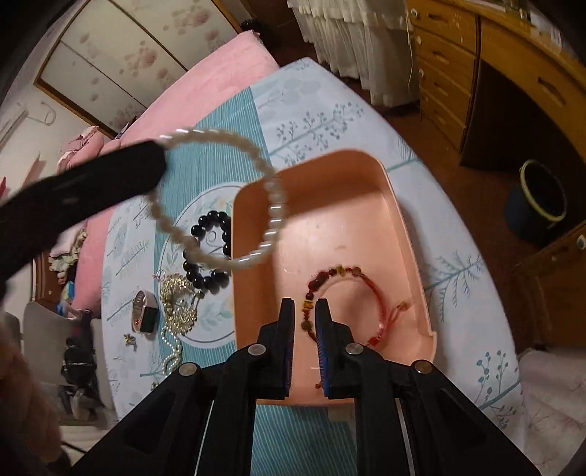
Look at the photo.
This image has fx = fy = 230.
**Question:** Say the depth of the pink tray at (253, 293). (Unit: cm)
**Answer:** 18.9 cm

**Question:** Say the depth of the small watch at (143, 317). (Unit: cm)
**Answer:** 25.4 cm

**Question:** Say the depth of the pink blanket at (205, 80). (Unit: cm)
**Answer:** 88.0 cm

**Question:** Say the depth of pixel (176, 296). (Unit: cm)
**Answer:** 26.6 cm

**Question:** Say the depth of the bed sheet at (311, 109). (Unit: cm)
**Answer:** 27.1 cm

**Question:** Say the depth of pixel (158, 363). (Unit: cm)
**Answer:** 25.6 cm

